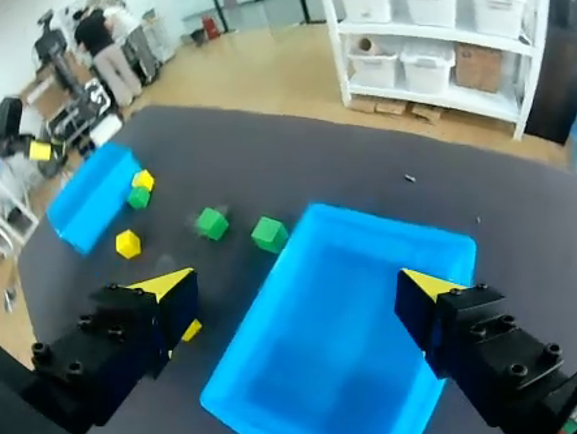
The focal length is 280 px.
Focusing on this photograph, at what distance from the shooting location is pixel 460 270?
0.22 m

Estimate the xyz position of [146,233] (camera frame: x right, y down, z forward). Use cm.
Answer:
(-24.5, 3.6, 43.2)

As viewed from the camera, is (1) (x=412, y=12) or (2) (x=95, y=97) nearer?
(1) (x=412, y=12)

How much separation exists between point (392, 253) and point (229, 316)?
0.651 ft

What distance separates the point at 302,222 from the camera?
0.27 meters

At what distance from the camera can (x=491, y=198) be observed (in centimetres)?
28.5

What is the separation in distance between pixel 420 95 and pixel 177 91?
2.44 metres

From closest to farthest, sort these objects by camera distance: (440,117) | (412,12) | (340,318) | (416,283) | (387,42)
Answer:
1. (416,283)
2. (340,318)
3. (412,12)
4. (387,42)
5. (440,117)

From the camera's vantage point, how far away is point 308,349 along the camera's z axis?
261 mm

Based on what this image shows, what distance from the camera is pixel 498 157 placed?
0.31 m

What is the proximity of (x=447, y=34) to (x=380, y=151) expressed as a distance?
1.07m

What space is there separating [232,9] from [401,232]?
13.664 ft

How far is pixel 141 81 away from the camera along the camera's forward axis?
306.3 cm

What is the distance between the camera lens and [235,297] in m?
0.32

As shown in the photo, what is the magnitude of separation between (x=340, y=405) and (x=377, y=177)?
11.37 inches

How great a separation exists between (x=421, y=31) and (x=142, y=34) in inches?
135.47

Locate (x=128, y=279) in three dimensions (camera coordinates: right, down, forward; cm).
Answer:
(-26.0, 11.0, 38.8)

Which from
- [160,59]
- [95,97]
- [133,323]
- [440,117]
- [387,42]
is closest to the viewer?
[133,323]

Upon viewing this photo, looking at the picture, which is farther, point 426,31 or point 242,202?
point 426,31

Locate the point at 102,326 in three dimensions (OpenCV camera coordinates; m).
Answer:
(-0.047, 0.030, 0.055)

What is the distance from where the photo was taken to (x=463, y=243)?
0.677 ft

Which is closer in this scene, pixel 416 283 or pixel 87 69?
pixel 416 283

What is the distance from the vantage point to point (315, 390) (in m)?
0.23
